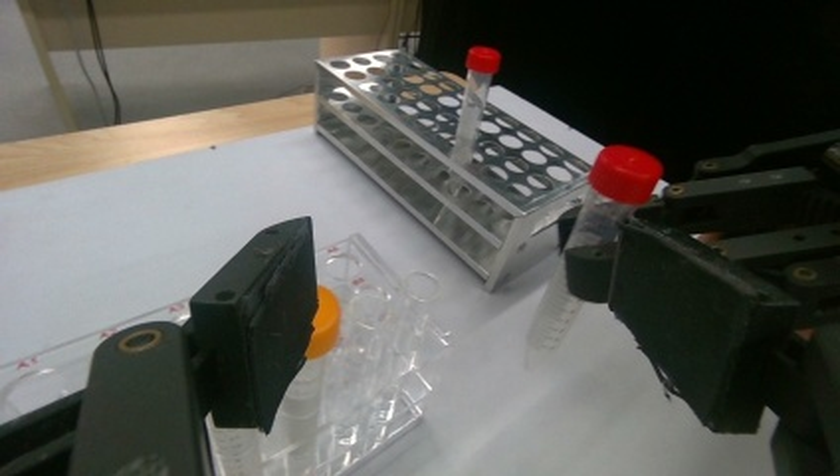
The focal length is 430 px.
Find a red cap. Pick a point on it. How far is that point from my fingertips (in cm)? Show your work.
Where the fingertips would meet: at (458, 245), depth: about 11.2 cm
Red cap: at (625, 173), depth: about 13.7 cm
Forward = object depth - fingertip depth = 13.7 - 11.2 = 2.5 cm
Right of the fingertips: about 5.6 cm
Down from the fingertips: about -2.3 cm
Total distance = sqrt(forward^2 + right^2 + down^2) = sqrt(2.5^2 + 5.6^2 + (-2.3)^2) = 6.5 cm
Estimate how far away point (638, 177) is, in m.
0.136
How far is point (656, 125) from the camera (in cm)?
98.3
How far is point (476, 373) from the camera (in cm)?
26.0
